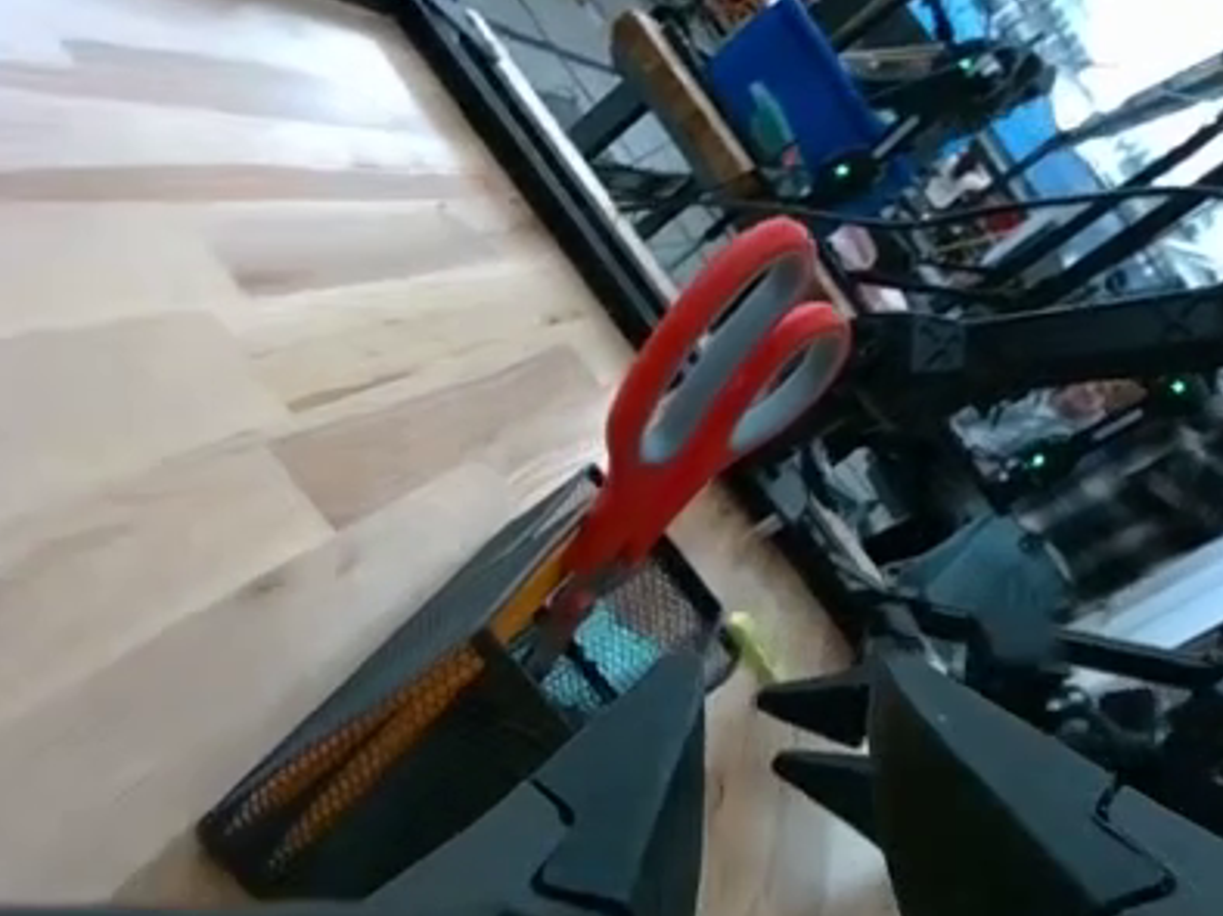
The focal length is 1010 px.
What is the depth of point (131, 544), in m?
0.27
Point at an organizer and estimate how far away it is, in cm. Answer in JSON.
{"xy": [442, 725], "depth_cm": 24.1}
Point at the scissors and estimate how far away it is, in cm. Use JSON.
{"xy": [696, 414], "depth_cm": 25.1}
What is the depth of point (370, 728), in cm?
23.8
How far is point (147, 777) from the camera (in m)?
0.24
